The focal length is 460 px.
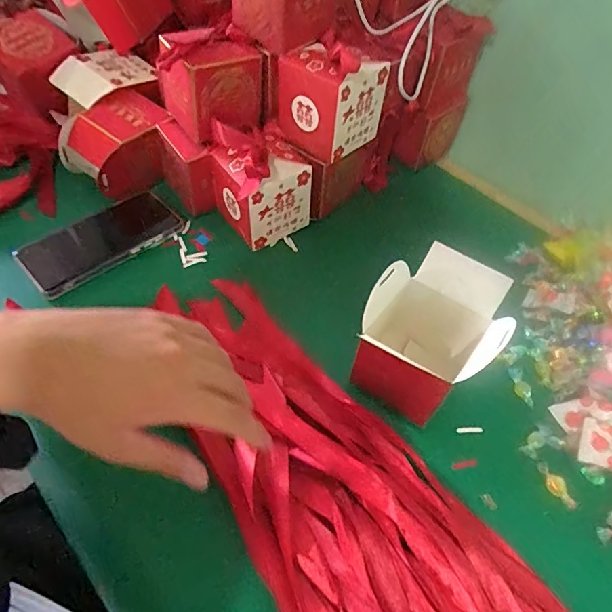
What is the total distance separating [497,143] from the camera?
2.137ft

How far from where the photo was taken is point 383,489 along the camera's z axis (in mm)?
346

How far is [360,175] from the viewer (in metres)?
0.615

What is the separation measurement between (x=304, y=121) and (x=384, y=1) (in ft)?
0.594

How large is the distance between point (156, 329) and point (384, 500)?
0.207 meters

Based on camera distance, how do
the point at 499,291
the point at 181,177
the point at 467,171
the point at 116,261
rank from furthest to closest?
the point at 467,171 > the point at 181,177 > the point at 116,261 > the point at 499,291

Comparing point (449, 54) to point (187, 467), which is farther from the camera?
point (449, 54)

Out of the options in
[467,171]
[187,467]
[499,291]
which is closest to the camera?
[187,467]

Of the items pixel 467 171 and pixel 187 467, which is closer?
pixel 187 467

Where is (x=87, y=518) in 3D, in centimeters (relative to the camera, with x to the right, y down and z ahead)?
(-19.0, 18.5, 39.8)

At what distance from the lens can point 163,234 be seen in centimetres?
52.9

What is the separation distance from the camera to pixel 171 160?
542 mm

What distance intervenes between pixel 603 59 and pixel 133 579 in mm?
755

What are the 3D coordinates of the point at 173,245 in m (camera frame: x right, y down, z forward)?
(-0.155, -0.072, 0.531)

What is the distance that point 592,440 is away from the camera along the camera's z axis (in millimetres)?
405

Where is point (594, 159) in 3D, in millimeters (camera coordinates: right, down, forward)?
(375, -190, 597)

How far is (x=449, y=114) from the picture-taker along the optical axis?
0.611 metres

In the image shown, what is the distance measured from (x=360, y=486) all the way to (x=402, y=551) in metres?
0.051

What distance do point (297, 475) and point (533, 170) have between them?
542mm

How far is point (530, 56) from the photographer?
1.900 feet

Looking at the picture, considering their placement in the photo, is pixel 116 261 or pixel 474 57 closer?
pixel 116 261

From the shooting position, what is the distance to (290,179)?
1.602 ft

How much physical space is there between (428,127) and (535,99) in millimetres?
147
